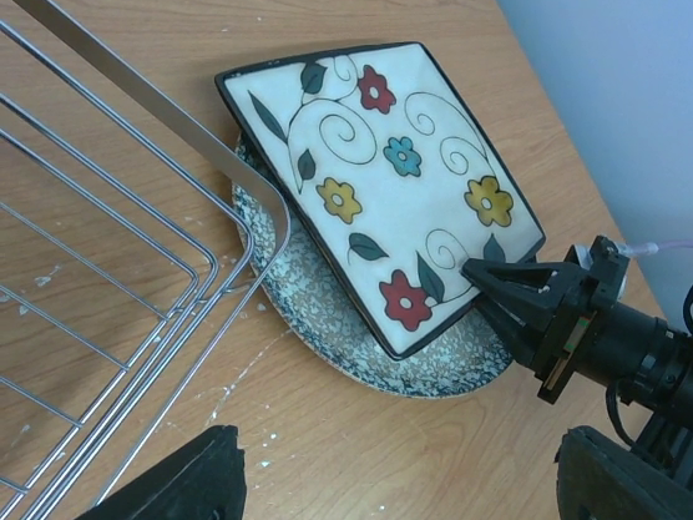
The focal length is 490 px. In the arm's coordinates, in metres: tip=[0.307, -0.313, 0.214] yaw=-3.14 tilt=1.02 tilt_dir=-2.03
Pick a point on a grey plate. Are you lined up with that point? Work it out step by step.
Grey plate: at (374, 359)
Going straight down, the gripper lands at: (168, 484)
Offset right in the image ≈ 0.112 m
Offset up in the image ≈ 0.080 m
Image right, in the arm's axes = (cos(yaw), sin(yaw)) = (cos(-3.14), sin(-3.14)) = (-1.000, -0.002)
Image up, in the arm's axes = (-sin(yaw), cos(yaw)) = (0.002, -1.000)
Move = offset right × image right + offset up × image up = 0.112 × (-1.000, -0.002) + 0.080 × (0.002, -1.000) = (-0.112, -0.080) m
New position = tip + move = (0.307, -0.313) + (-0.112, -0.080) = (0.195, -0.393) m
Length of the move = √((-0.112)² + (-0.080)²) = 0.138 m
Lined up (within 0.02 m)? 0.138 ≥ 0.02, so no
